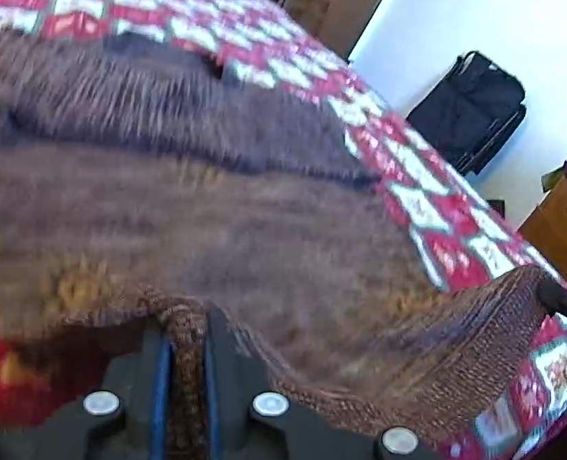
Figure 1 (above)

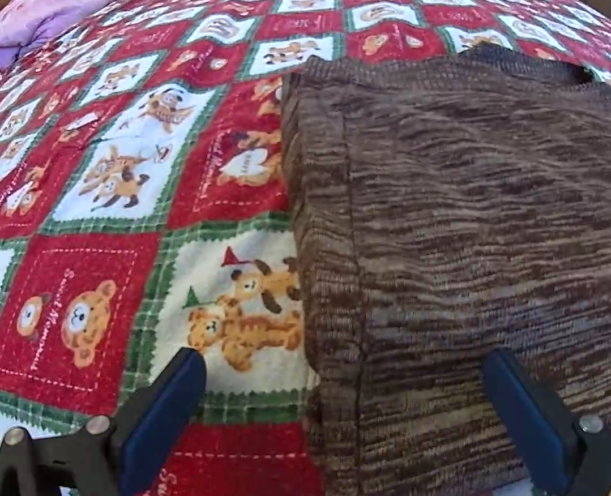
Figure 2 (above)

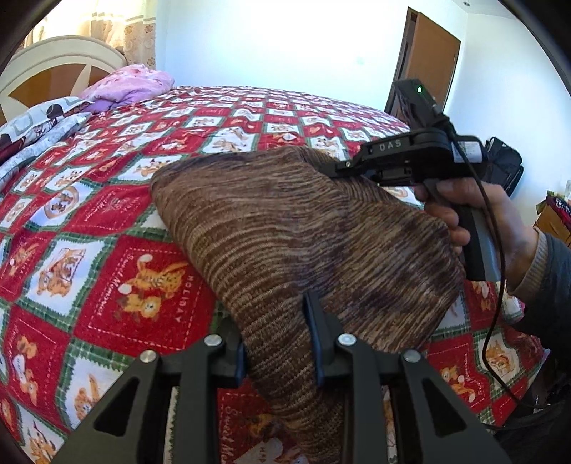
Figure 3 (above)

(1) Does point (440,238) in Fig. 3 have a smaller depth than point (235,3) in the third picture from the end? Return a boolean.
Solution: true
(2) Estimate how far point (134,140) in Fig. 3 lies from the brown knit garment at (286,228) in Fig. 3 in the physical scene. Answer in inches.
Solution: 16 inches
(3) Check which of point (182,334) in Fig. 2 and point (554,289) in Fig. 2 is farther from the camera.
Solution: point (182,334) in Fig. 2
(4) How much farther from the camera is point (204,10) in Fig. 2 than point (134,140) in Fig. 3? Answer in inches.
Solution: 3 inches
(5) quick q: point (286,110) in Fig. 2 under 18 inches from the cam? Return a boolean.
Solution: true
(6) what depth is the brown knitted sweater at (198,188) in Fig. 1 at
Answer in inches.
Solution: 13 inches
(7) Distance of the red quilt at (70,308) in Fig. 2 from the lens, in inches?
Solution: 5 inches
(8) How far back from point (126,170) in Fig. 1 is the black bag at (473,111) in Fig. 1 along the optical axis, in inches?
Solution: 71 inches
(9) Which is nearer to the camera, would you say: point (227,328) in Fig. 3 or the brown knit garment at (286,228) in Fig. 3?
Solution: point (227,328) in Fig. 3
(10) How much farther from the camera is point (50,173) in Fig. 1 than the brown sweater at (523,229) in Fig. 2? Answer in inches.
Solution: 5 inches
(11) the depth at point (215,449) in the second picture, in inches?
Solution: 4 inches
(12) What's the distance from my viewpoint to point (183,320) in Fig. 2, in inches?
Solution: 5 inches
